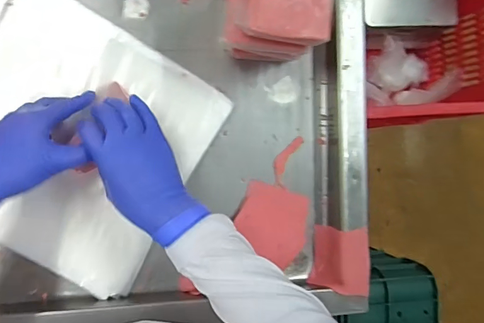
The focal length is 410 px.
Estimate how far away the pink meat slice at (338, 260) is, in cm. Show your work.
Edge pixels: (338, 229), (338, 293)
True size ≈ 8.3 cm
Apparent size = 293 - 229 = 64 px
Distance = focal length · true size / apparent size = 410 · 8.3 / 64 = 53.2 cm
